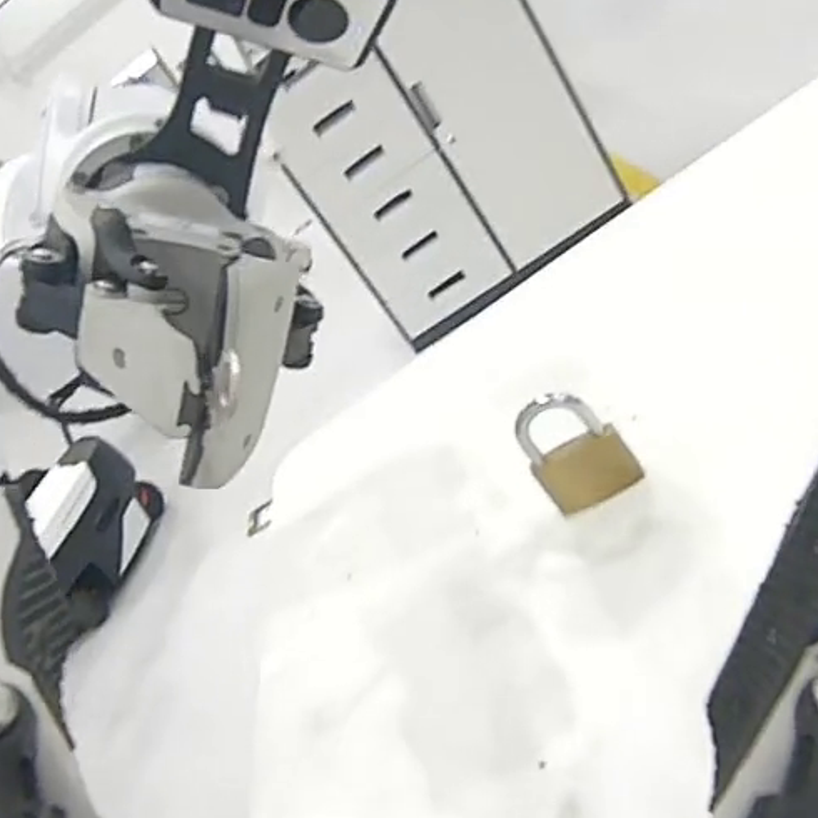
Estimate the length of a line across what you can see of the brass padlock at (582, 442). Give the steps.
Real size ≈ 4.1 cm
Edge pixels: (535, 474), (609, 425)
Size in pixels = √((609 - 535)² + (474 - 425)²) = 89 px
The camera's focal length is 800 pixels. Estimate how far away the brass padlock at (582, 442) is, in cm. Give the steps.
Distance from the camera = focal length × real size / size in pixels = 800 × 4.1 / 89 = 36.9 cm
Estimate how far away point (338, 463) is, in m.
0.59
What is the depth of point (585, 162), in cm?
208.2
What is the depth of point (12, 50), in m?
5.65
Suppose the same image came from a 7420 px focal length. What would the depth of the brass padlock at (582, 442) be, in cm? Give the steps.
Distance from the camera = focal length × real size / size in pixels = 7420 × 4.1 / 89 = 341.8 cm
